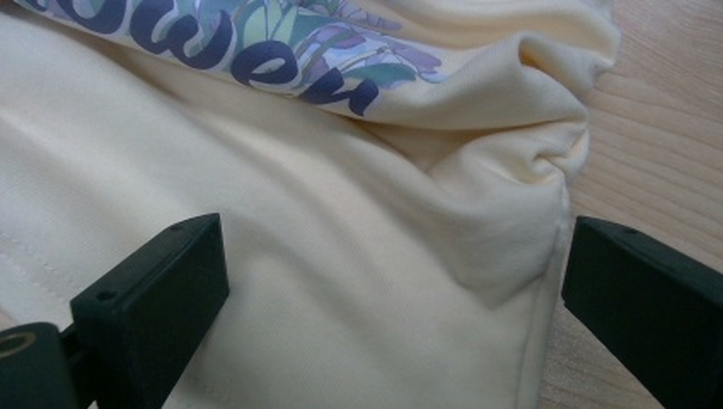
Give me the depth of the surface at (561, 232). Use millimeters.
About 93 millimeters
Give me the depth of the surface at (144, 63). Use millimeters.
About 103 millimeters
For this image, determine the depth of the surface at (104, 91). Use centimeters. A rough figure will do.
About 10 centimeters
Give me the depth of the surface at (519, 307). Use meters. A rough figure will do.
About 0.09 meters
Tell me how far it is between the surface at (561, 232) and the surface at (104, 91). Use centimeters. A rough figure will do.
About 12 centimeters
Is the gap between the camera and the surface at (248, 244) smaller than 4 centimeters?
No
